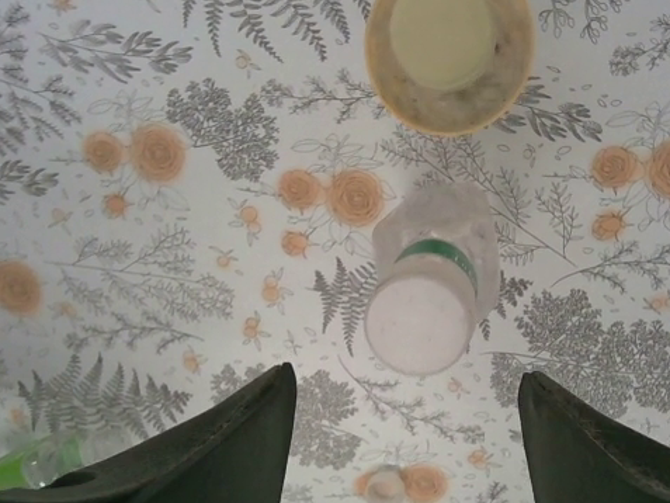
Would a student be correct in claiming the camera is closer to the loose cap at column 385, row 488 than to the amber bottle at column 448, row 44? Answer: No
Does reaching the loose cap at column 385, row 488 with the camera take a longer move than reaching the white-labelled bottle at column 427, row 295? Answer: Yes
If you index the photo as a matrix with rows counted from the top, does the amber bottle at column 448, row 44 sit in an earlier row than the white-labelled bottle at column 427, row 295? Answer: Yes
